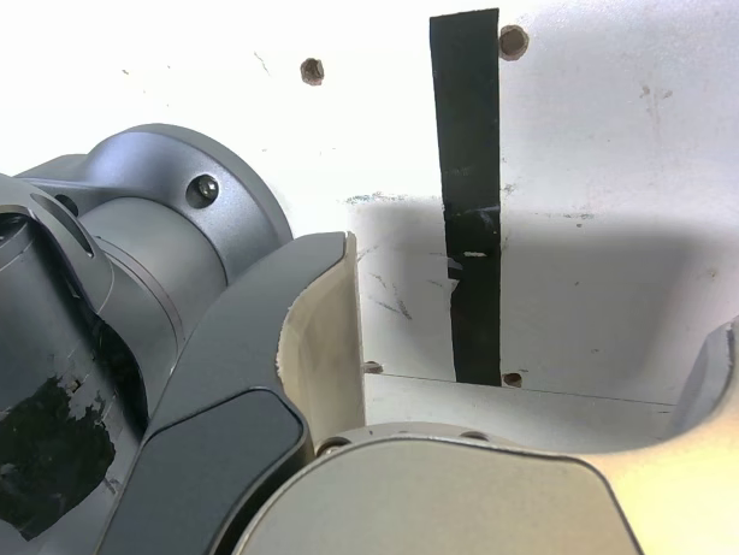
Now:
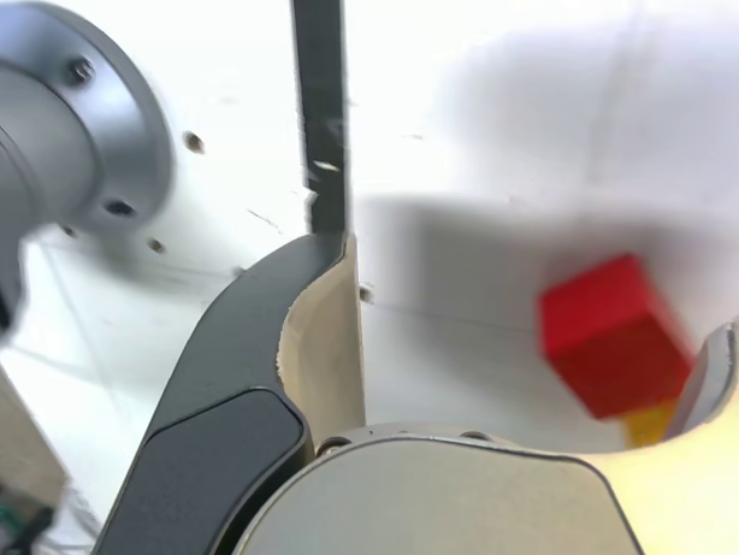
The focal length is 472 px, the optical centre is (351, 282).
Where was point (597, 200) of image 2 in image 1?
out of view
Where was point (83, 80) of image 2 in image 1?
[210, 199]
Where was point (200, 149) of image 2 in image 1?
hidden
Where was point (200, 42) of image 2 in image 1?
[330, 143]
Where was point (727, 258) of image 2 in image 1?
out of view
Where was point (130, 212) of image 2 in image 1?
hidden
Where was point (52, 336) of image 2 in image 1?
hidden
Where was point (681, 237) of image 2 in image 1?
out of view
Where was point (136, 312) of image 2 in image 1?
hidden
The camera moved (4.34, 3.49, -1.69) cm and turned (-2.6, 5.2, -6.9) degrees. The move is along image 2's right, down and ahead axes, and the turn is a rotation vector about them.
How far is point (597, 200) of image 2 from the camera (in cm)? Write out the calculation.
Same point in image 1: out of view, so can't triangulate
Estimated depth ≈ 17.4 cm
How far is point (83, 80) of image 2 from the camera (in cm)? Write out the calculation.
Same point in image 1: (210, 199)
Lens distortion: small
With the camera's turn undone = (210, 199) rotated by (2.6, -5.2, 6.9) degrees = (173, 154)
Disparity in x = 173 - 83 = 90 px
Pixels from centre = 173 - 351 = -178 px
Depth = (focal length × move right - pixels from centre × move ahead) / disparity = (472 × 4.34 - (-178) × (-1.69)) / 90 = (2048.48 - 300.82) / 90 = 1747.66 / 90 = 19.4 cm
